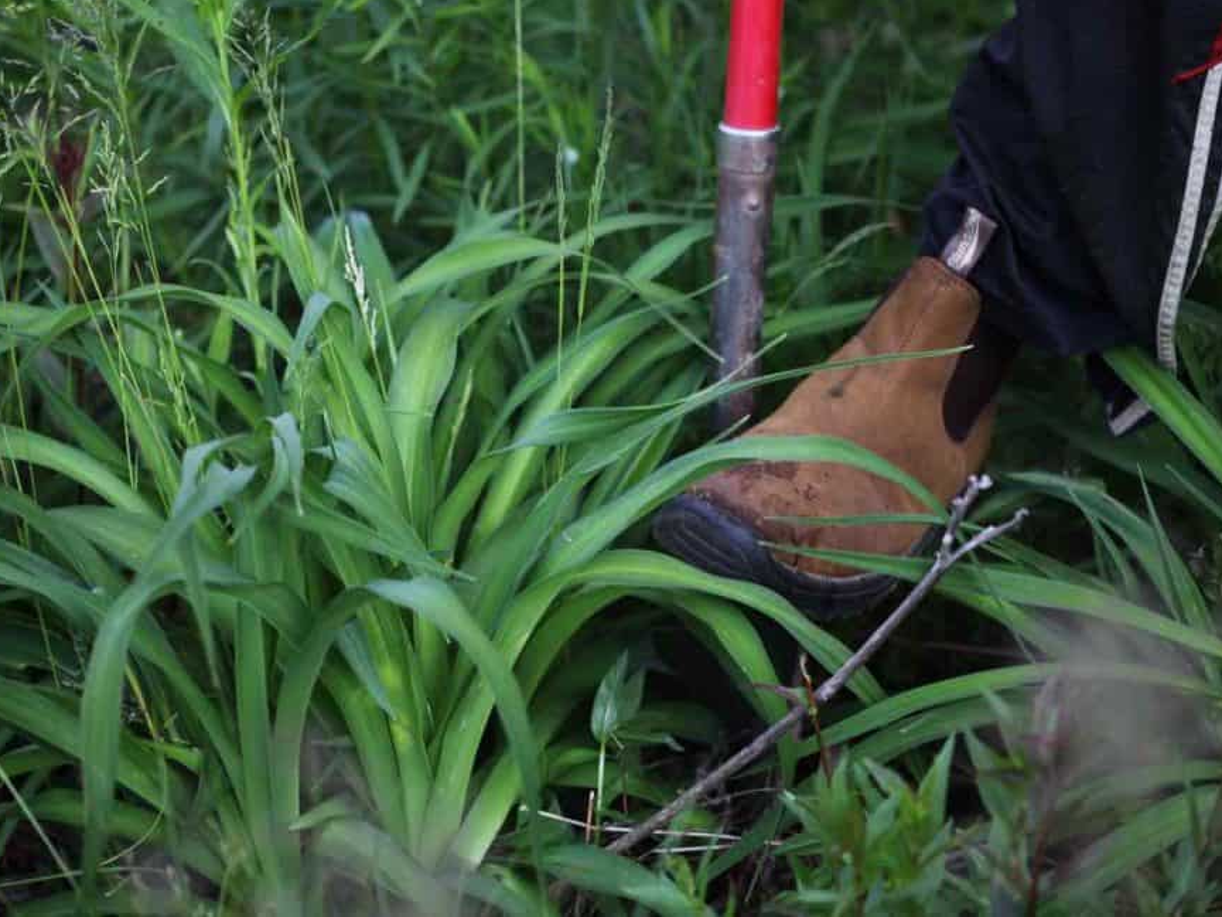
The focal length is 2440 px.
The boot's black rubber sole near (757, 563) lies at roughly 53in from the camera.
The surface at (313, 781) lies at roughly 52in from the camera.
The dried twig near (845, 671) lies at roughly 49in from the camera.
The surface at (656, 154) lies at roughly 67in from the camera.
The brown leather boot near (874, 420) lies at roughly 56in from the camera.
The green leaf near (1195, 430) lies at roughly 54in from the camera.
